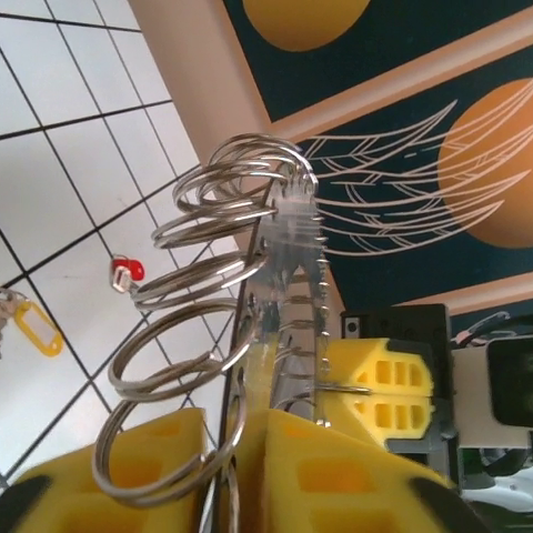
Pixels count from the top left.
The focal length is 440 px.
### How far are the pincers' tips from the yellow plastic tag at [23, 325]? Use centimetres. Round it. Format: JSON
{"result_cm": 26}

